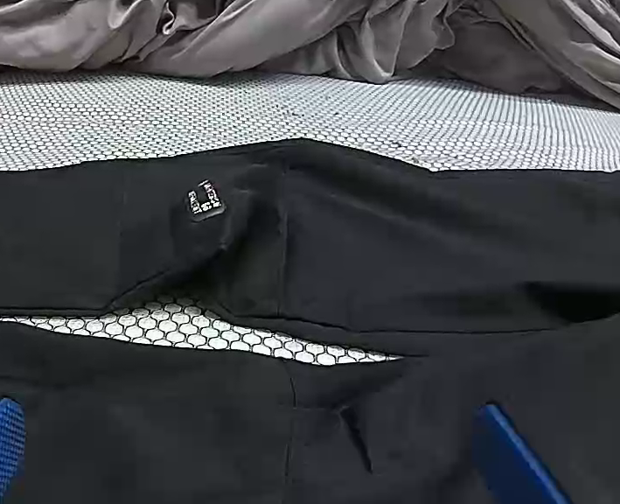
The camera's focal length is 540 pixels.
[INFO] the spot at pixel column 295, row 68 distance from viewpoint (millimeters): 644
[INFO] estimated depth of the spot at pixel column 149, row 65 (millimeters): 583
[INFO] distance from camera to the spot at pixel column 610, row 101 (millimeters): 712
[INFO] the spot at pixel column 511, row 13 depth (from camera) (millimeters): 638
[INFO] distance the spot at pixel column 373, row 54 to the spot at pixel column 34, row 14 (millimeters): 406
